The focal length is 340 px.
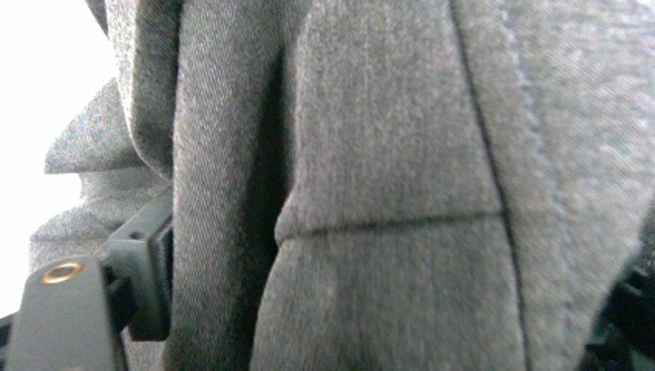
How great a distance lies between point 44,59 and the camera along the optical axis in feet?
0.623

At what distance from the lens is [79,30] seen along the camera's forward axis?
194 mm

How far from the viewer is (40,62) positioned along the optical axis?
189 mm
